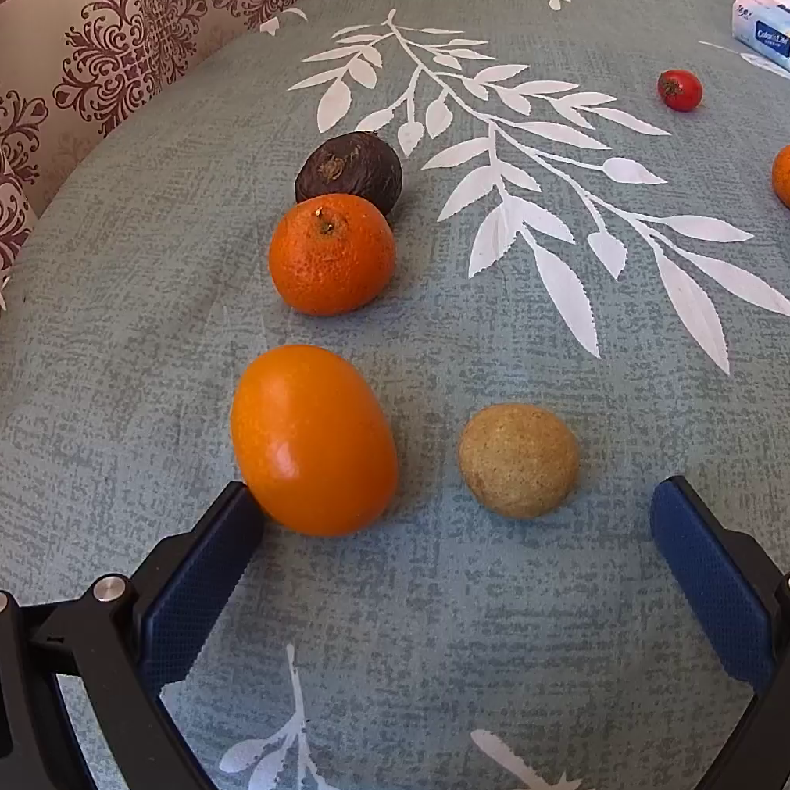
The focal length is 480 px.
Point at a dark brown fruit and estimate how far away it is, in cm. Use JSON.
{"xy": [352, 162], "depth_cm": 16.1}
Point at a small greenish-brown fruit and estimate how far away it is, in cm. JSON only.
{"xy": [518, 455], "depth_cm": 9.7}
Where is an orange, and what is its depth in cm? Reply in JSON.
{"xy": [313, 445], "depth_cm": 8.9}
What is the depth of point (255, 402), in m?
0.09
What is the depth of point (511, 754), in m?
0.08
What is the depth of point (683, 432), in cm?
11.9
